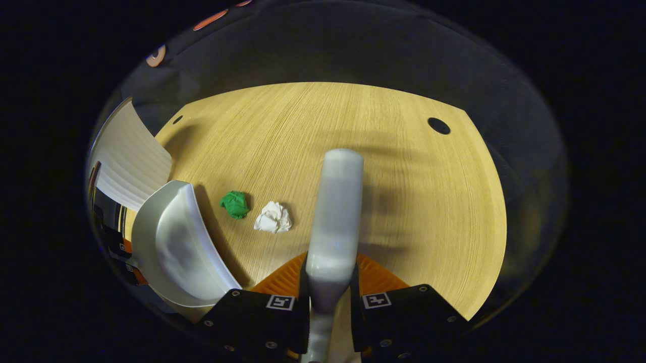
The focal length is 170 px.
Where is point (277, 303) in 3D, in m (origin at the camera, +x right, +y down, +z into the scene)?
(-0.020, 0.059, 0.064)

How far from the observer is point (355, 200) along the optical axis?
11.3 centimetres

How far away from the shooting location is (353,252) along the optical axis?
106mm

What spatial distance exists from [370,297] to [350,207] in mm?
66

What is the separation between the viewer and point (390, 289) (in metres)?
0.077

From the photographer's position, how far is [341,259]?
102 mm

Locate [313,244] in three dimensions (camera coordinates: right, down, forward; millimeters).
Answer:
(-4, 36, 108)

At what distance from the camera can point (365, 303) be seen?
0.206 feet

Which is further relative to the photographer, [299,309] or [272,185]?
[272,185]

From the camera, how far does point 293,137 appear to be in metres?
0.218

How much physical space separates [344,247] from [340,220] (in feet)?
0.069

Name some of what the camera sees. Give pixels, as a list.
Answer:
- light wood-grain desk [404,211]
- dark booth wall [328,50]

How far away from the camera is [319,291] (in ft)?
0.332

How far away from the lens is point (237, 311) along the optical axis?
0.052m

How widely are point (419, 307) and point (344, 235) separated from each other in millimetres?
71

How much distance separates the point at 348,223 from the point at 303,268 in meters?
0.050

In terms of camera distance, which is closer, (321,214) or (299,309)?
(299,309)

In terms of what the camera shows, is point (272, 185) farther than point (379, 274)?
Yes
